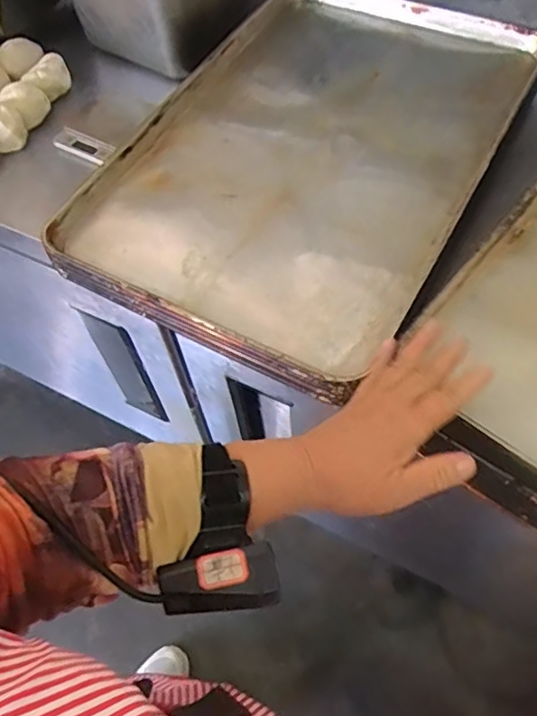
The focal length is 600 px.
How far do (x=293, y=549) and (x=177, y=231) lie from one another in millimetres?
825

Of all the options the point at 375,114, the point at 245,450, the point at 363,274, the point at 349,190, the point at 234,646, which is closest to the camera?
the point at 245,450

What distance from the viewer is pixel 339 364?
0.591 m

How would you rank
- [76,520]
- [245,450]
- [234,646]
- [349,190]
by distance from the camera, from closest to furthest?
1. [76,520]
2. [245,450]
3. [349,190]
4. [234,646]

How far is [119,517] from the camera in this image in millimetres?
347

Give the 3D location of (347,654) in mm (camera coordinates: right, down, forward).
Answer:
(158, 590, 1206)

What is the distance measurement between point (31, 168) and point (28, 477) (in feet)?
2.077

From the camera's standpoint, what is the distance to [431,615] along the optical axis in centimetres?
119.5

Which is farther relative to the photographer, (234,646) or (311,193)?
(234,646)

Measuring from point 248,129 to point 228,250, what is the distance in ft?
0.653

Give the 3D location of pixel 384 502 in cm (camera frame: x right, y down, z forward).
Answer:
(7.4, 9.2, 38.5)

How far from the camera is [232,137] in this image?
763mm

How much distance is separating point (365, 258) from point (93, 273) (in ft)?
0.953

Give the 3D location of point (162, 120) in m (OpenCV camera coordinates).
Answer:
(-0.136, -0.307, 0.775)

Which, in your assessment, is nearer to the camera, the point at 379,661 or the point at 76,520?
the point at 76,520

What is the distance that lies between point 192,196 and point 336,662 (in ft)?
3.157

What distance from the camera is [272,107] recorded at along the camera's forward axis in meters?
0.799

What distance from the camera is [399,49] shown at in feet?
2.777

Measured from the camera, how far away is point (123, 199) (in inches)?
28.83

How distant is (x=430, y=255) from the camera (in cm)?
64.3

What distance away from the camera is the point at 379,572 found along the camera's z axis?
1.251 metres

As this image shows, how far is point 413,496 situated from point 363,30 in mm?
737

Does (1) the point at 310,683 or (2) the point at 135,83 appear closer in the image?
(2) the point at 135,83
